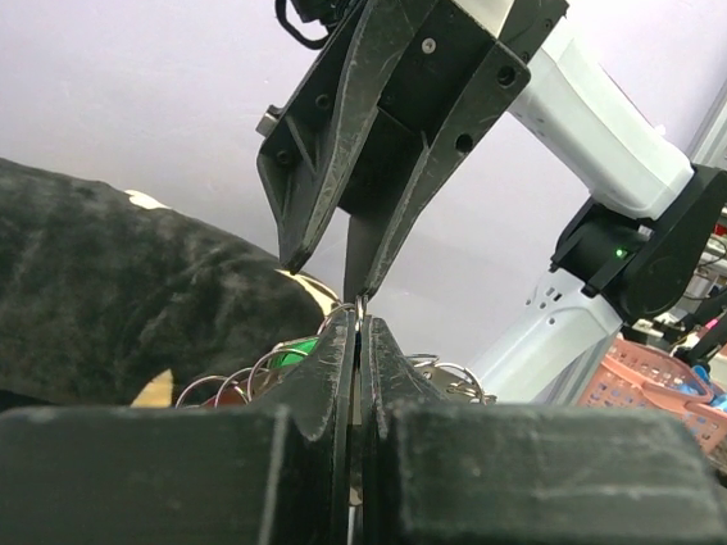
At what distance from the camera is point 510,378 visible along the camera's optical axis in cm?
43.4

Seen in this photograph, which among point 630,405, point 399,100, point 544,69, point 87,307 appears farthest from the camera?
point 630,405

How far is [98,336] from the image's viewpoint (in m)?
0.425

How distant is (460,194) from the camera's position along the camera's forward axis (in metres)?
0.713

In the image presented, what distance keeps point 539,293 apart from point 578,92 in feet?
0.609

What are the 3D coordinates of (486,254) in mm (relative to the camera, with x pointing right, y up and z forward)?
(181, 26, 740)

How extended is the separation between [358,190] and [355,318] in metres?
0.102

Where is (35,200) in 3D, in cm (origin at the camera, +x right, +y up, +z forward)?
(-30.3, 6.6, 45.8)

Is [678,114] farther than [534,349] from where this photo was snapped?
Yes

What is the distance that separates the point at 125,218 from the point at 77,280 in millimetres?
85

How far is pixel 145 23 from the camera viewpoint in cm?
66.1

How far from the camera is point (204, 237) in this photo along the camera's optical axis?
20.57 inches

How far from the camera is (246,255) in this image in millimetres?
523

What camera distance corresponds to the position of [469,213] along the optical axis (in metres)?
0.722

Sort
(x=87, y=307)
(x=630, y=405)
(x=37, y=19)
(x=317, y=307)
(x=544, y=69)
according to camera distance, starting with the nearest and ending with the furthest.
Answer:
(x=544, y=69) → (x=87, y=307) → (x=317, y=307) → (x=37, y=19) → (x=630, y=405)

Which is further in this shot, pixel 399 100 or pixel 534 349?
pixel 534 349

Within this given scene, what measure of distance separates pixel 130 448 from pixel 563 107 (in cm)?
35.0

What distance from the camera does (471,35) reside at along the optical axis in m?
0.196

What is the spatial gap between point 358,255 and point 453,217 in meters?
0.551

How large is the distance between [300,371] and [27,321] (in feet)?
1.353

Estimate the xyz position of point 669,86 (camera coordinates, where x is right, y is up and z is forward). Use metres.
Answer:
(0.404, 0.245, 0.654)

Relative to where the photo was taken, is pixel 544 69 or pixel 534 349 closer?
pixel 544 69

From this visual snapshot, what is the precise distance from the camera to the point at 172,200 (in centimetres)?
73.0
